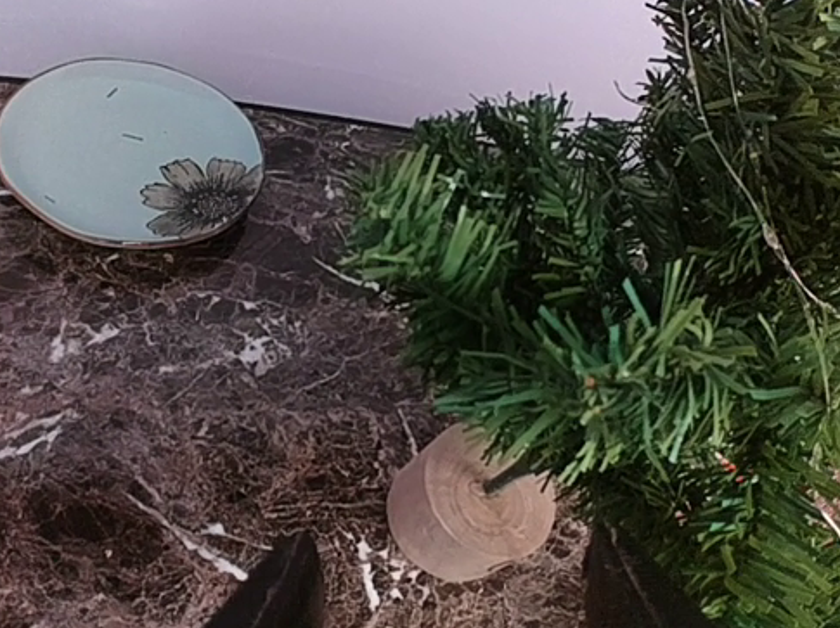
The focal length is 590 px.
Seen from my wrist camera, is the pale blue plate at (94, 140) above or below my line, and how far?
Nudge it 0.7 centimetres up.
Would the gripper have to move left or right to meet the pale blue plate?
It's left for the pale blue plate.
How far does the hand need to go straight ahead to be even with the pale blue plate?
Estimated 30.1 centimetres.
